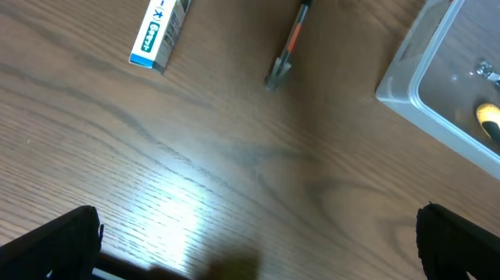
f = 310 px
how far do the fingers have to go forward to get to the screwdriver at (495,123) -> 0.266 m
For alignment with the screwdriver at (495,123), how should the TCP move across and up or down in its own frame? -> Right 0.286 m, then down 0.111 m
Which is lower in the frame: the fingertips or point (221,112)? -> The fingertips
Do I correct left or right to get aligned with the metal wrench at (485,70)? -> Right
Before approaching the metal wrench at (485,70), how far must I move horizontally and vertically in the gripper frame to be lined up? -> Right 0.289 m, then down 0.058 m
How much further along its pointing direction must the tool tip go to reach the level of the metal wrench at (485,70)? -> 0.317 m
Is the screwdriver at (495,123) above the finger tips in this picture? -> Yes
